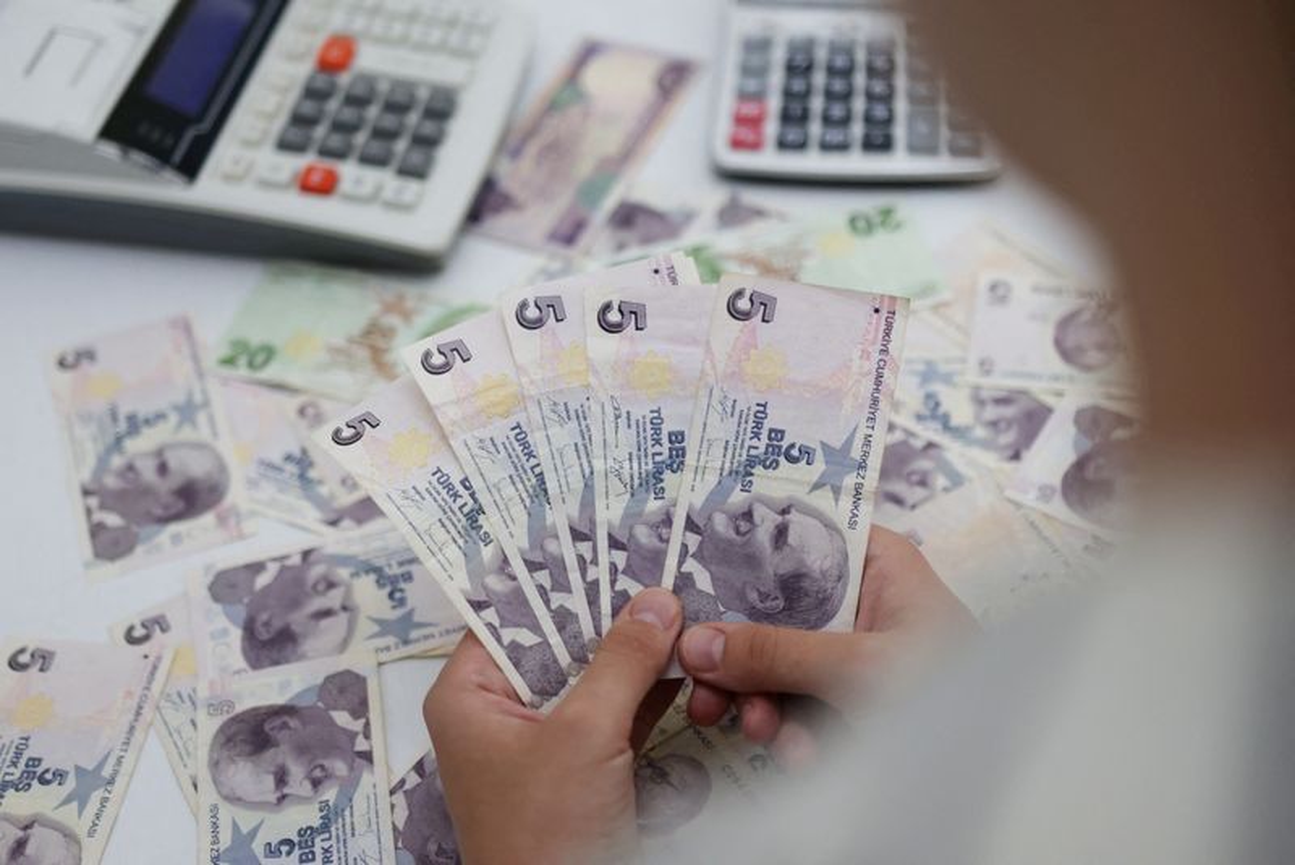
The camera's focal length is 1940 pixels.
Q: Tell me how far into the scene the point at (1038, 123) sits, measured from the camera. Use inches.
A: 17.4 inches
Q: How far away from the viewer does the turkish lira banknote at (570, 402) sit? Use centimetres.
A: 64.7 centimetres
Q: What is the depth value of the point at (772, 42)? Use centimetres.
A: 81.0 centimetres
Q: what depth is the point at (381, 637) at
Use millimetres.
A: 661 millimetres
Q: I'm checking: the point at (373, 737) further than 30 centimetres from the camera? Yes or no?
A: yes
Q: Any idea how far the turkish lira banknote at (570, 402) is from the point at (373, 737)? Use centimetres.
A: 12.8 centimetres
